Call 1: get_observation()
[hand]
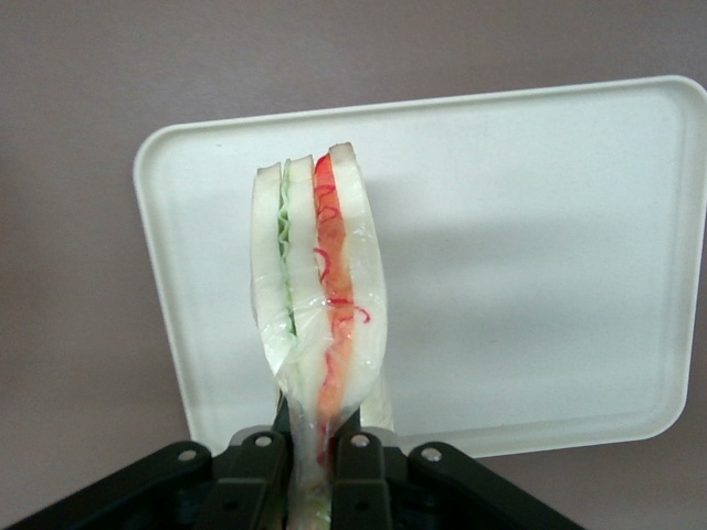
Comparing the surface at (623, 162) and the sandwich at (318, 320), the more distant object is the surface at (623, 162).
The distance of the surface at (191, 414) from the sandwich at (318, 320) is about 0.239 meters.
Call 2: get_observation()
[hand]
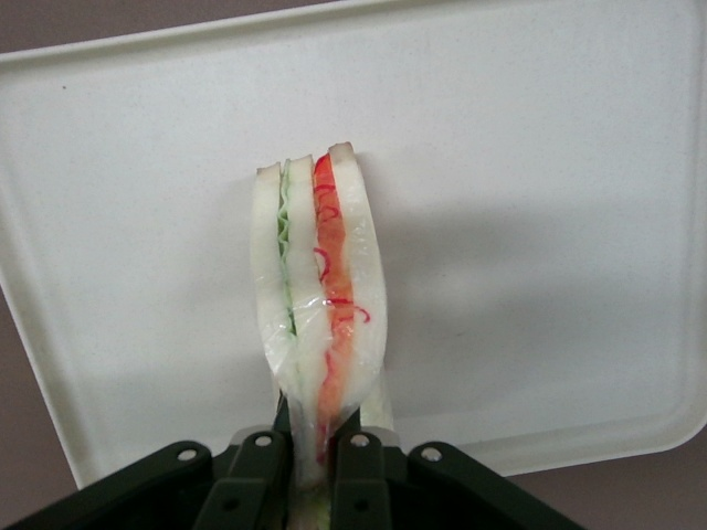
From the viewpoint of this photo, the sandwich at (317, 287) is 0.147 meters away.
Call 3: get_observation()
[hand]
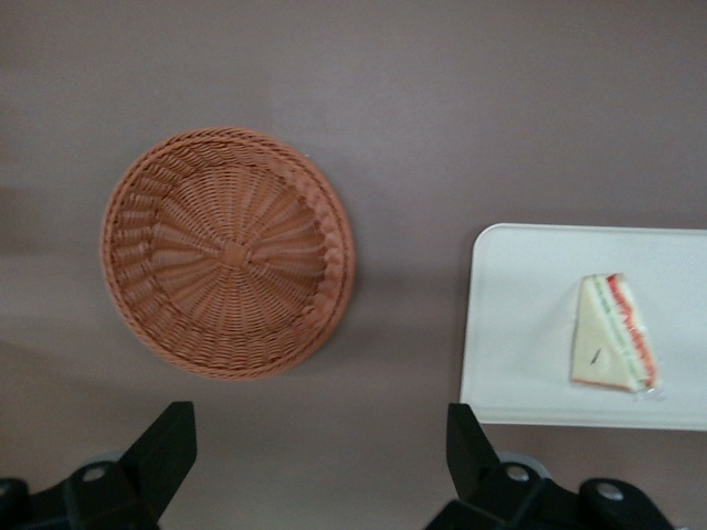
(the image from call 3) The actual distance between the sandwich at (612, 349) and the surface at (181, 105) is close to 0.622 meters.
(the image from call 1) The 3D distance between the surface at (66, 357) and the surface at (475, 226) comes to 0.315 meters.
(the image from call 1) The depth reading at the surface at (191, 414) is 0.326 meters.
